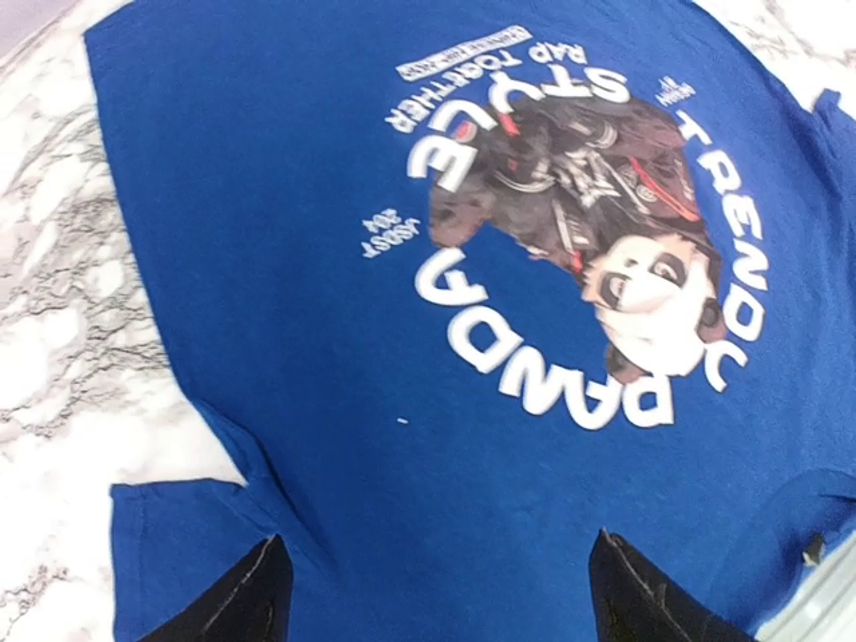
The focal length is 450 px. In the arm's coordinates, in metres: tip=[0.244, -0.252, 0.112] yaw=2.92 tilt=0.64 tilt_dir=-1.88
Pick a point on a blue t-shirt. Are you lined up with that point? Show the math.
Blue t-shirt: at (498, 268)
Spot straight below the gripper: (427, 498)
Gap right in the picture ≈ 0.035 m
Gap up in the picture ≈ 0.106 m
Picture right, in the arm's axes = (cos(yaw), sin(yaw)) = (cos(2.92), sin(2.92)) = (-0.976, 0.220)
Picture up, in the arm's axes = (-sin(yaw), cos(yaw)) = (-0.220, -0.976)
Move = gap right × picture right + gap up × picture up = 0.035 × (-0.976, 0.220) + 0.106 × (-0.220, -0.976) = (-0.057, -0.096) m
Target = tip + move = (0.244, -0.252) + (-0.057, -0.096) = (0.187, -0.348) m
Distance to move = √((-0.057)² + (-0.096)²) = 0.112 m
Lined up (within 0.02 m)? 0.112 ≥ 0.02, so no
